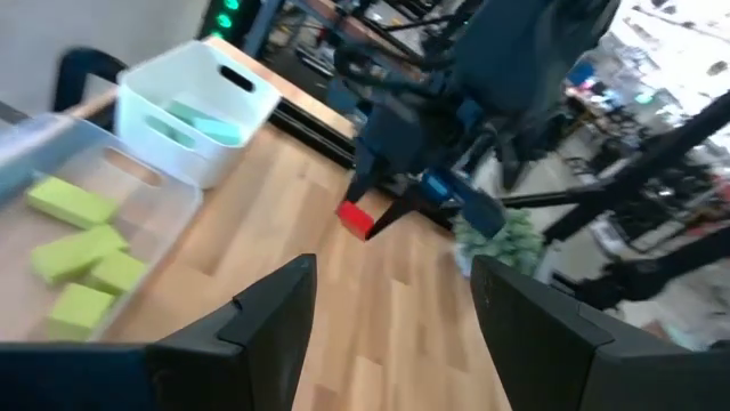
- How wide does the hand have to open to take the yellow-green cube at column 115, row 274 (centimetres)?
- 3.2 centimetres
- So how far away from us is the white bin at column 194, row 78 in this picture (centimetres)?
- 52.3 centimetres
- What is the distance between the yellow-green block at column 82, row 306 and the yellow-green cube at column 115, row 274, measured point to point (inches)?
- 1.3 inches
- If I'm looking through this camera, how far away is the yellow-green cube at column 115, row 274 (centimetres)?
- 29.2 centimetres
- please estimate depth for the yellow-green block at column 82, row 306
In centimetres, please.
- 26.6 centimetres
